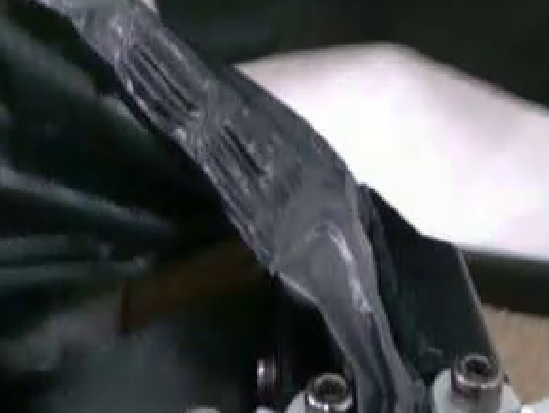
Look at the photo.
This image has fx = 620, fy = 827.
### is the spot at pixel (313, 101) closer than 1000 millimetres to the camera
yes

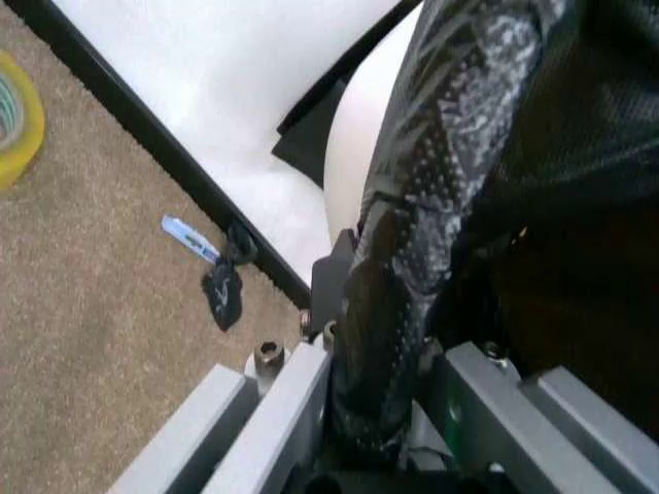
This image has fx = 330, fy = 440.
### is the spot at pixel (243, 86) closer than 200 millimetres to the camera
no

